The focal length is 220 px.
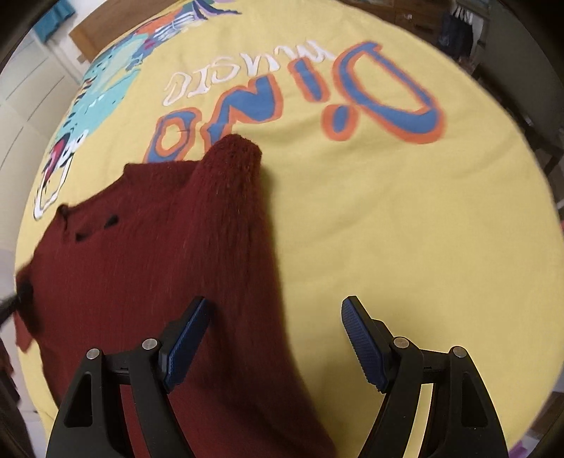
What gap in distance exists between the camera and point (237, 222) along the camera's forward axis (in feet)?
0.44

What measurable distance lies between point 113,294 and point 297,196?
0.19m

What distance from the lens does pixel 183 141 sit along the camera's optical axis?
206 millimetres

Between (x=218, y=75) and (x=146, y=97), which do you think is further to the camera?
(x=146, y=97)

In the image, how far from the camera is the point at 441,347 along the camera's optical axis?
112 millimetres

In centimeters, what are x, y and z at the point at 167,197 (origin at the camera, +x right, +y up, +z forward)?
(-9.7, 3.7, 17.0)

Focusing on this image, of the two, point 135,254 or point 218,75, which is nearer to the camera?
point 135,254

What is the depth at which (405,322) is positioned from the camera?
0.12 meters

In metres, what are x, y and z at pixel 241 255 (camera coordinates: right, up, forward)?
(-0.023, -0.010, 0.132)

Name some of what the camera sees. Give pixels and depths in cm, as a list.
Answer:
- yellow cloth (405, 229): 14.1 cm
- sweater (141, 253): 15.8 cm

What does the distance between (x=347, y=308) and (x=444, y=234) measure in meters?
0.10

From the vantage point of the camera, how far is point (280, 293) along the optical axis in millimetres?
145

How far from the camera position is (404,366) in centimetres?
5.8

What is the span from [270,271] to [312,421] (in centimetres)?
11.3

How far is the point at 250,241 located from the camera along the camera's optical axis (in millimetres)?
135

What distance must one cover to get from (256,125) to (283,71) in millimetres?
118

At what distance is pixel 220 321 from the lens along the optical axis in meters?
0.12

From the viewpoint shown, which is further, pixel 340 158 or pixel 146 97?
pixel 146 97
